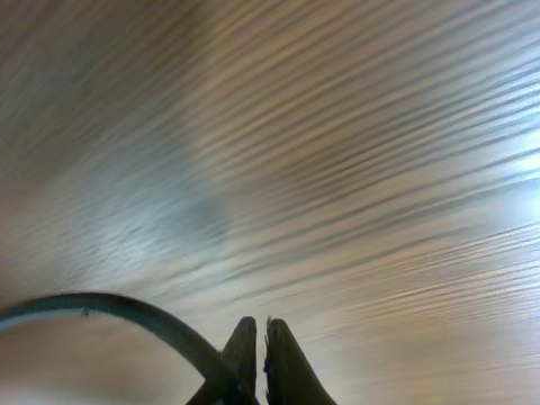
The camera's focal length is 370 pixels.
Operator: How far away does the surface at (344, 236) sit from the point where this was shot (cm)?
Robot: The depth is 10.6 cm.
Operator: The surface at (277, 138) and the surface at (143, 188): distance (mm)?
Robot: Best guess: 43 mm.
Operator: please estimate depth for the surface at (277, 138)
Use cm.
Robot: Close to 8.8 cm.
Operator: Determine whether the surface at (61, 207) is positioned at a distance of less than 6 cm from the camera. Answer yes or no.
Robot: No.
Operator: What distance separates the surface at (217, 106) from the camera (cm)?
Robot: The surface at (217, 106) sits about 8.5 cm away.
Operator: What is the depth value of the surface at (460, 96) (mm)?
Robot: 76 mm.
